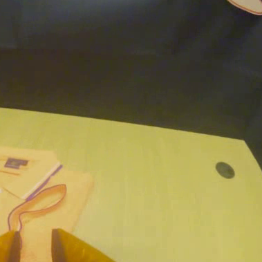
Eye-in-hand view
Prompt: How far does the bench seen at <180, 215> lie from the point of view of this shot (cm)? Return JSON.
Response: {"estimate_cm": 36.0}

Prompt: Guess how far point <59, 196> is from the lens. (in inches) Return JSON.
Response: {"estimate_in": 11.8}

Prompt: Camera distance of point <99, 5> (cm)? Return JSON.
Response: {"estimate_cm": 42.1}

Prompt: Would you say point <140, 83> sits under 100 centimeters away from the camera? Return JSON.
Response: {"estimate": true}

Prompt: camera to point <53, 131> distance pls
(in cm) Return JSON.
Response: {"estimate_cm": 48.7}

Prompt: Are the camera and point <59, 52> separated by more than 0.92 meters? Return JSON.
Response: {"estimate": false}

